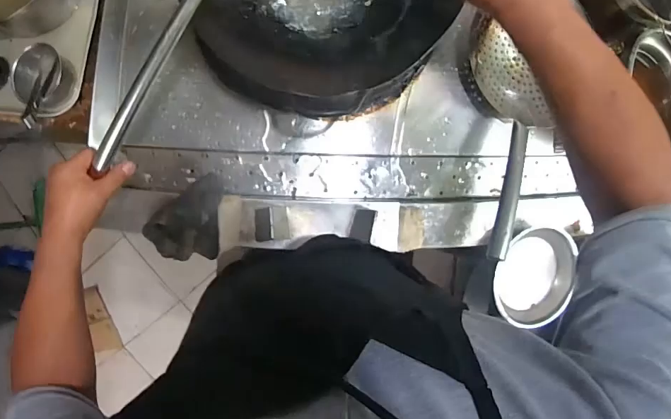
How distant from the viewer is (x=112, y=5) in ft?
2.137

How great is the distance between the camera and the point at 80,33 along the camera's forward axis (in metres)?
0.695

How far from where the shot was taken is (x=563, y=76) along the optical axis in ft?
0.982

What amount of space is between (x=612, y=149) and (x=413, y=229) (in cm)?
42.6

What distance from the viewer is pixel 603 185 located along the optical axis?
1.024 ft

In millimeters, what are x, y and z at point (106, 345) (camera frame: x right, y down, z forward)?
(-792, 548, 1400)

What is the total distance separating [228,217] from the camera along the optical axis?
670mm

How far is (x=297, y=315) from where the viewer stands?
351mm

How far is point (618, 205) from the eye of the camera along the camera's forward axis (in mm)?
314

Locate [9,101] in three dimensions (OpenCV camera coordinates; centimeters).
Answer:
(-66.4, -19.3, 69.0)

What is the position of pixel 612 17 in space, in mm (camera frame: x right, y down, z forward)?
(575, -319, 673)

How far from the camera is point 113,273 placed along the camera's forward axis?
4.565 feet

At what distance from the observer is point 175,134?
2.291 ft

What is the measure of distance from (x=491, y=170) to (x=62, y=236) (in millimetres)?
689
